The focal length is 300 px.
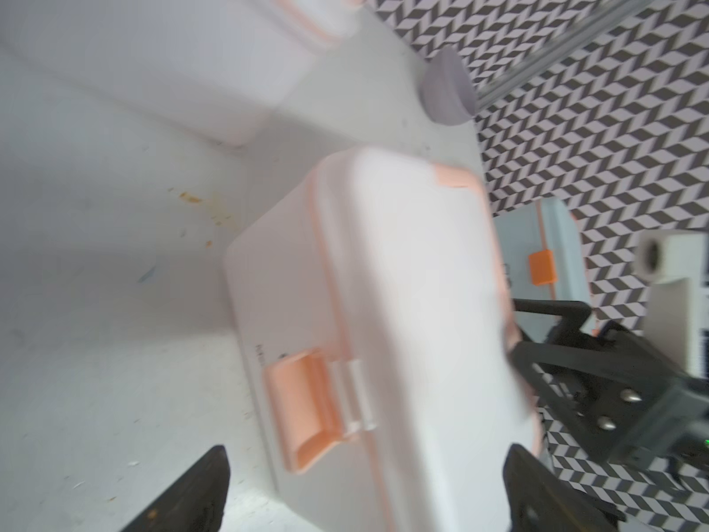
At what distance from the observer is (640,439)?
16.9cm

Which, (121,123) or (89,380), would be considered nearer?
(89,380)

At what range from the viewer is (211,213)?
240 mm

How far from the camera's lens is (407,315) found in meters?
0.14

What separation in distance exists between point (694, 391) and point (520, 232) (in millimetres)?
346

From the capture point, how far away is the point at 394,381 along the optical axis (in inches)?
5.08

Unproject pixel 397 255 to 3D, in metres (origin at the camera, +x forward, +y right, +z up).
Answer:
(0.141, 0.020, 0.004)

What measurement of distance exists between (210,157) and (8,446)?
8.18 inches

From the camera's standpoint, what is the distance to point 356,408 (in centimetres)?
13.4

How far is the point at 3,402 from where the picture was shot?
0.14 meters

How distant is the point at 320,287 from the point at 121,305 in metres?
0.14

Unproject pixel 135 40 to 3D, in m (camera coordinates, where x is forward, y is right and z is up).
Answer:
(0.166, -0.120, 0.115)

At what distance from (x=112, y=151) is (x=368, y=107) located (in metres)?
0.34

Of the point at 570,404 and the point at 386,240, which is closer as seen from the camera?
the point at 386,240

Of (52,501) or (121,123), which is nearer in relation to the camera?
(52,501)

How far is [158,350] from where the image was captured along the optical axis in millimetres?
193

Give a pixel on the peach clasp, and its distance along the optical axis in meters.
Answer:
(305, 411), 0.134 meters

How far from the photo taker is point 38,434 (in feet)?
0.48
